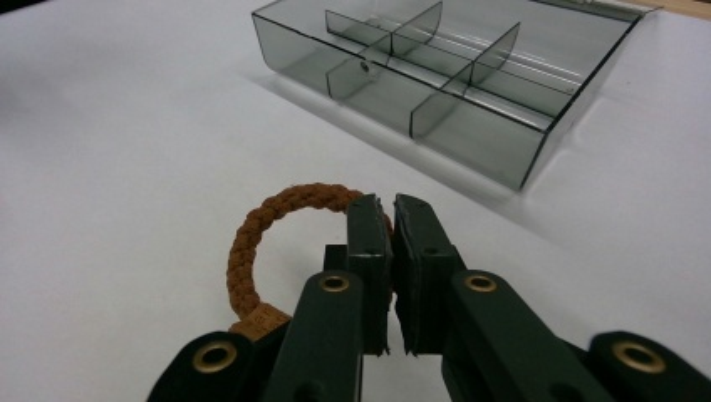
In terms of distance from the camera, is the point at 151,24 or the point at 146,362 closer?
the point at 146,362

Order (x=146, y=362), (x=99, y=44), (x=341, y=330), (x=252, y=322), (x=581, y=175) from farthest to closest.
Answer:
(x=99, y=44) → (x=581, y=175) → (x=146, y=362) → (x=252, y=322) → (x=341, y=330)

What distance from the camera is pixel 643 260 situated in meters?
0.149

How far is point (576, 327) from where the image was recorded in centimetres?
13.3

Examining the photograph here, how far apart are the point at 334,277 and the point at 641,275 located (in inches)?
5.53

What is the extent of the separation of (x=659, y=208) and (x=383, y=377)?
0.483 feet

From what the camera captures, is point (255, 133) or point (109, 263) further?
point (255, 133)

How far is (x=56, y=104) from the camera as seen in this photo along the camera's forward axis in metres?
0.246

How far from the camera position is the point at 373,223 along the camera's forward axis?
0.284ft

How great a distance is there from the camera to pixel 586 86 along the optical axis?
154 mm

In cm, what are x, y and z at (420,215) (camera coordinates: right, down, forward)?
(1.6, 0.4, 9.1)

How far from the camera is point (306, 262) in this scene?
0.513 ft

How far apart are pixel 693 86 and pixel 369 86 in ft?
0.666

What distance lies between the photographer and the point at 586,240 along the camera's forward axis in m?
0.156

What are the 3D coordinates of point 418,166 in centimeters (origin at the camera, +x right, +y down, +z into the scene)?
(3.3, -1.8, 19.0)

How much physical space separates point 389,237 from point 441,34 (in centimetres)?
22.5

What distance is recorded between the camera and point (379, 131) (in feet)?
0.690

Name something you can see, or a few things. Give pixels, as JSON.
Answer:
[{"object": "brown braided ring", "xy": [277, 230]}]
